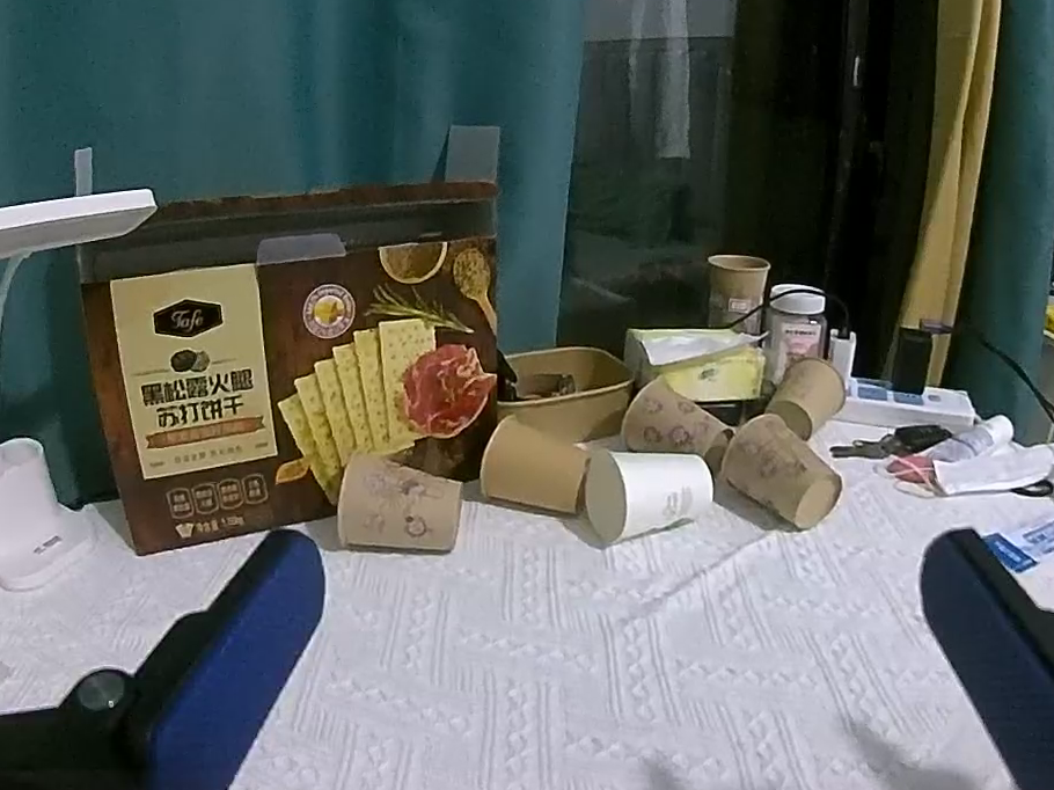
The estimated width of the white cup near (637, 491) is 61 millimetres.
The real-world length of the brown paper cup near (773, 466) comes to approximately 104 millimetres.
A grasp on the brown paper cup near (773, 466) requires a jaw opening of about 62 millimetres.
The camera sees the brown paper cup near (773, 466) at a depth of 574 millimetres.
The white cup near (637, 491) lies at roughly 524 millimetres from the camera.
